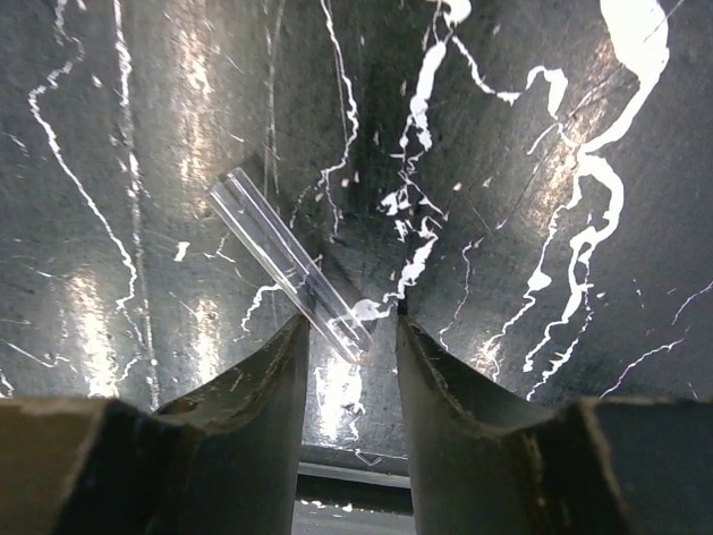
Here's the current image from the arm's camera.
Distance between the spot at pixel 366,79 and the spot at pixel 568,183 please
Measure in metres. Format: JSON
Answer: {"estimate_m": 0.062}
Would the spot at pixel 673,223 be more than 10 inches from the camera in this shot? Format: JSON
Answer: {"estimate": false}
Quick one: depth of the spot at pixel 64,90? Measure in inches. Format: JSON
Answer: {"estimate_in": 4.6}
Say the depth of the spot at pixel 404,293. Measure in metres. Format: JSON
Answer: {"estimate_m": 0.146}
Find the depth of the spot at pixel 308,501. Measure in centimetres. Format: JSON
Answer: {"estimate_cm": 21.7}
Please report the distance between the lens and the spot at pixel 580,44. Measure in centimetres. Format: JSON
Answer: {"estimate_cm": 10.4}
